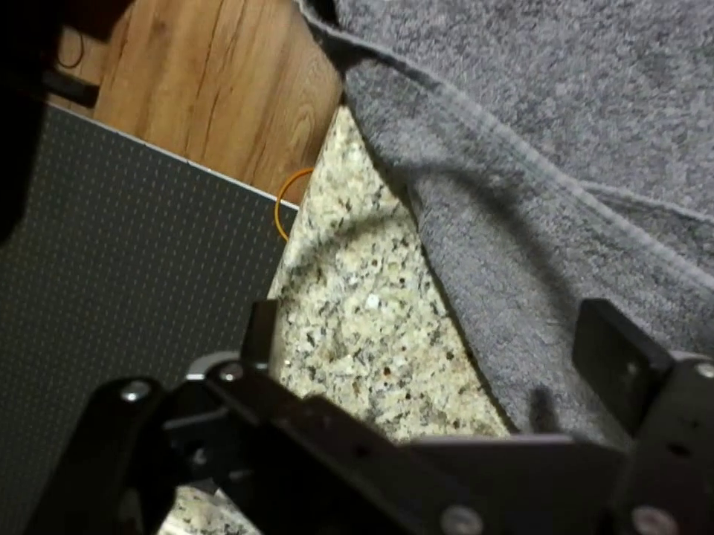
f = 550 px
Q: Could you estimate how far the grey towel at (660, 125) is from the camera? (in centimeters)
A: 30.8 cm.
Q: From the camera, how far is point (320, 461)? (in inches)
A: 3.2 in.
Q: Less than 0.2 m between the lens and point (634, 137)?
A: No.
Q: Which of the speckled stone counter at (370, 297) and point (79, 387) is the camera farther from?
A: Point (79, 387).
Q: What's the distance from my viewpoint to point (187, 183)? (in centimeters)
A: 134.7 cm.
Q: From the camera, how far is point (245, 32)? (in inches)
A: 50.1 in.
